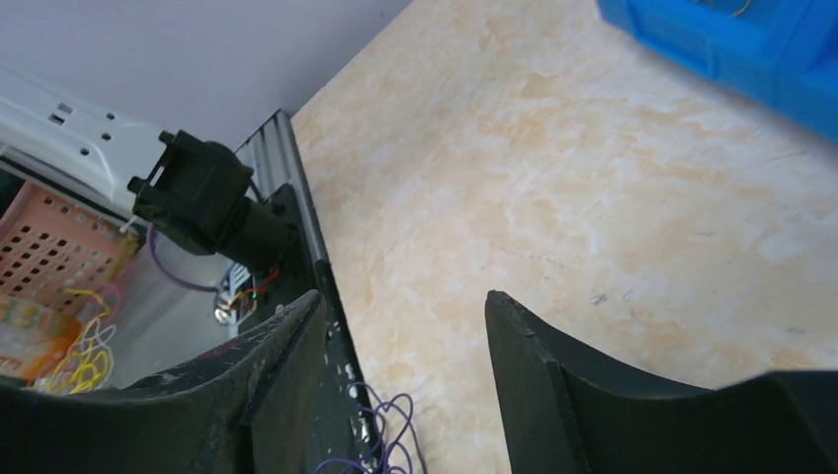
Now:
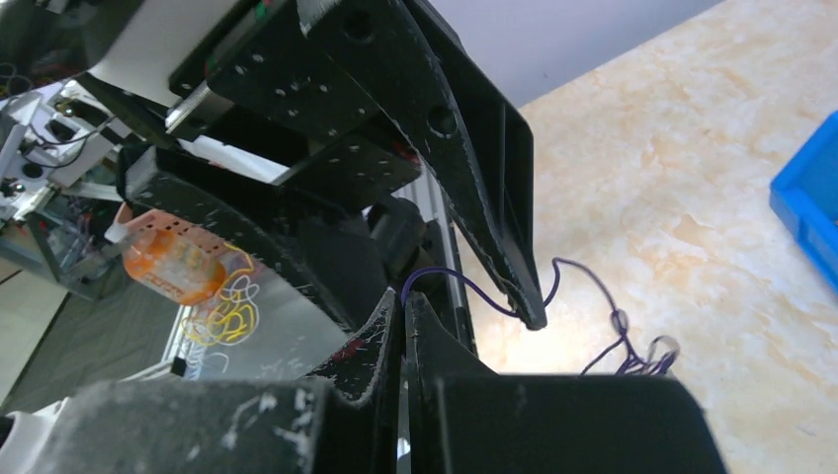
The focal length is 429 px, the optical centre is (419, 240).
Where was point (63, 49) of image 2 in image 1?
moved
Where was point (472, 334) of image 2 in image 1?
[334, 285]
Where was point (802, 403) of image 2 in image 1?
[691, 205]
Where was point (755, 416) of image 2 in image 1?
[646, 241]
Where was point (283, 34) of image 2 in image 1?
moved
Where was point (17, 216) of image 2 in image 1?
out of view
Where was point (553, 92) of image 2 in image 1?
[390, 24]
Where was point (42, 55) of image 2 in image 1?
moved
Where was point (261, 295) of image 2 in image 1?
[118, 334]
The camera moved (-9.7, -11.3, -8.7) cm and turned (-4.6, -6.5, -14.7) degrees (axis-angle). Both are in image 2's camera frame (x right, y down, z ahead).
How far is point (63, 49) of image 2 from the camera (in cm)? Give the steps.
Same point in image 1: it moved, so can't triangulate
Estimated depth ~ 10.9 cm
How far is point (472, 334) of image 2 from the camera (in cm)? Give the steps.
Same point in image 1: (334, 285)
Lens distortion: small
With the camera's turn undone = (334, 285) rotated by (4.6, 6.5, 14.7) degrees = (379, 234)
Disparity in y = 234 - 334 = -100 px
Pixels from centre = 234 - 240 = -6 px
Depth = (focal length * move down - pixels from centre * move ahead) / disparity = (429 * (-11.3) - (-6) * (-8.7)) / (-100) = (-4847.7 - 52.2) / (-100) = -4899.9 / (-100) = 49.0 cm
